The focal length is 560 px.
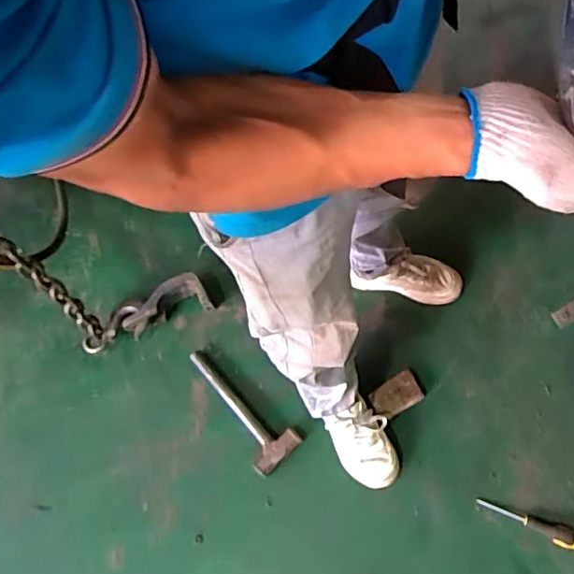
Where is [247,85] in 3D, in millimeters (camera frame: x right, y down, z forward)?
(-22, -129, 377)

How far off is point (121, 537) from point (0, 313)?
0.64m

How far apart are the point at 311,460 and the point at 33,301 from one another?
31.29 inches

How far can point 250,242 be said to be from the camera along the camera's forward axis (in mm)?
540

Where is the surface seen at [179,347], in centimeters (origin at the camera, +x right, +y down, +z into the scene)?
(-23.3, 14.1, 135.3)

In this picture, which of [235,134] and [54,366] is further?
[54,366]

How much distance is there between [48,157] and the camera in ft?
0.89

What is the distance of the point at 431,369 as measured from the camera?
119.4 centimetres

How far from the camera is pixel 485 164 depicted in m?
0.36

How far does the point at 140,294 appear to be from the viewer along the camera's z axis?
1.42 m

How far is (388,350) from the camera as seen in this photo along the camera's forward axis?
1.22 m

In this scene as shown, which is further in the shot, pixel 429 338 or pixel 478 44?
pixel 478 44

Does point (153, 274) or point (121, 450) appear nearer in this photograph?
point (121, 450)

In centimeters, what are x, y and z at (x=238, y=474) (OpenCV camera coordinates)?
(-9.2, 39.5, 119.7)

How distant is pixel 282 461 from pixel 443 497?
1.121 ft

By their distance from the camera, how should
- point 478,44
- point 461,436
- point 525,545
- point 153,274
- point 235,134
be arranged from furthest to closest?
point 478,44
point 153,274
point 461,436
point 525,545
point 235,134

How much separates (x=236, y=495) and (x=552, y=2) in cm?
162.1

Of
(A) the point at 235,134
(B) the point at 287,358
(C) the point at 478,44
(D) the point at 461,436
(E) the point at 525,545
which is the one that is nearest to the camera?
(A) the point at 235,134

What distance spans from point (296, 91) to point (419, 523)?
952 mm

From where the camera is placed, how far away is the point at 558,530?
986mm

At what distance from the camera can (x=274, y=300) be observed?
61.7cm

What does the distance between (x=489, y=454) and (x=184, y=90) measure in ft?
3.25

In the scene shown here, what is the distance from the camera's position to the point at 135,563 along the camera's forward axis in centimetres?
115.0
